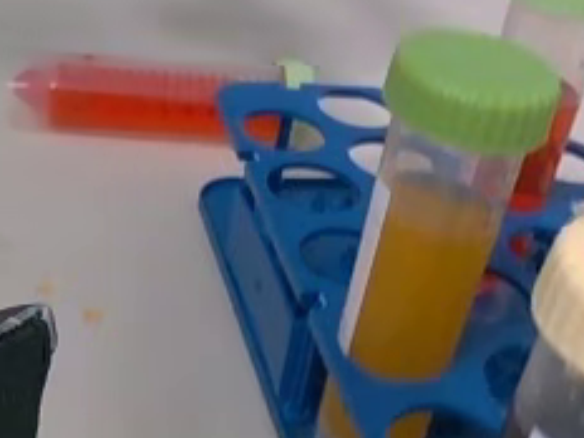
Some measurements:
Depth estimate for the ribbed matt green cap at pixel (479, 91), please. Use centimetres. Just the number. 18.6
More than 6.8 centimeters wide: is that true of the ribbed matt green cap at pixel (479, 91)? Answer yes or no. No.
